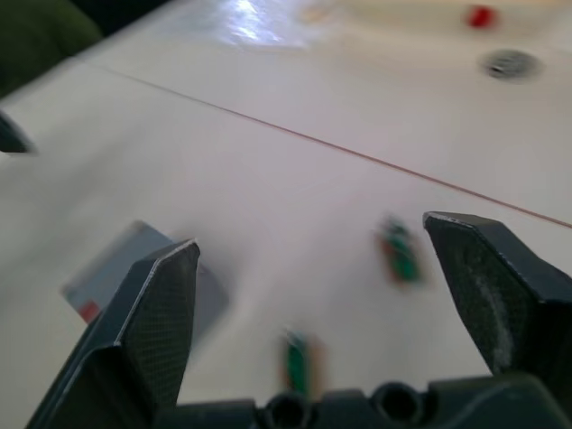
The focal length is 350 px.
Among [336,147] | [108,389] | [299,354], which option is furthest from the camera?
[336,147]

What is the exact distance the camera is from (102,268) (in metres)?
0.230

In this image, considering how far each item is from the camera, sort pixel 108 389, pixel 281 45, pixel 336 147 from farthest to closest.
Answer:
pixel 281 45 → pixel 336 147 → pixel 108 389

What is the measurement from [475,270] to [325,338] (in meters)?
0.159

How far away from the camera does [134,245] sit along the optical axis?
238mm

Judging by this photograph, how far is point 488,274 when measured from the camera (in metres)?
0.071

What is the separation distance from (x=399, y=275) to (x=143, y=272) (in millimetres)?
196

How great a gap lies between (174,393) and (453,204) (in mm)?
254

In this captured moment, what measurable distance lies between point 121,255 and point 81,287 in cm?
3.0

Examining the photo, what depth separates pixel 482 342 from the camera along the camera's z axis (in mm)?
76

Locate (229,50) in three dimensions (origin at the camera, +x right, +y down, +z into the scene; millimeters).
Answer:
(-82, -239, 509)

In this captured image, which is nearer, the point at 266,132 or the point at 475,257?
the point at 475,257

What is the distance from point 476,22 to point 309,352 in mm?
403

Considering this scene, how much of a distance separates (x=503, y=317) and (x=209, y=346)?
0.197 metres

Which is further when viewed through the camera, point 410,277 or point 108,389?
point 410,277

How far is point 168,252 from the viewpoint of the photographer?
90 millimetres

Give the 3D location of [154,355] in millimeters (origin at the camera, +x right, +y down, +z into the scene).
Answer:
(-26, 28, 69)

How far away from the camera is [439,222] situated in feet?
0.312

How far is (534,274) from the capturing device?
2.46 inches

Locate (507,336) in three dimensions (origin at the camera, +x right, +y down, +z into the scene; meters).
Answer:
(0.042, 0.023, 0.067)

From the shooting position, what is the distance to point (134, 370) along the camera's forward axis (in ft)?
0.206

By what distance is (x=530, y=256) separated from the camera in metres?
0.067

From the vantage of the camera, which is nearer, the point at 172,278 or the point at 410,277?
the point at 172,278
